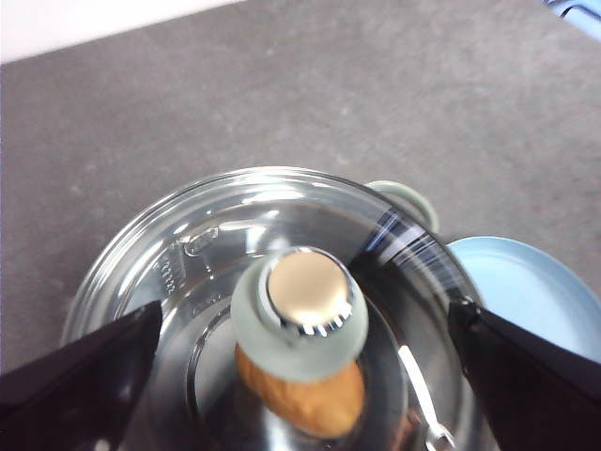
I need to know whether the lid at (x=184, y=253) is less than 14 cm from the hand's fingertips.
no

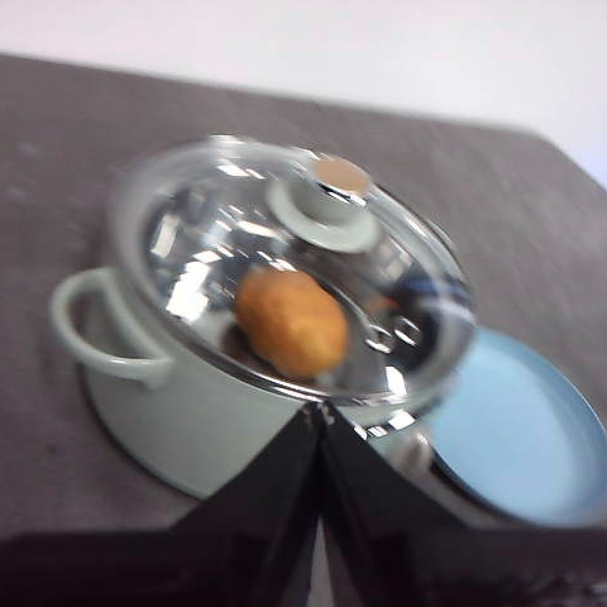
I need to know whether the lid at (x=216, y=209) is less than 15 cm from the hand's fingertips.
no

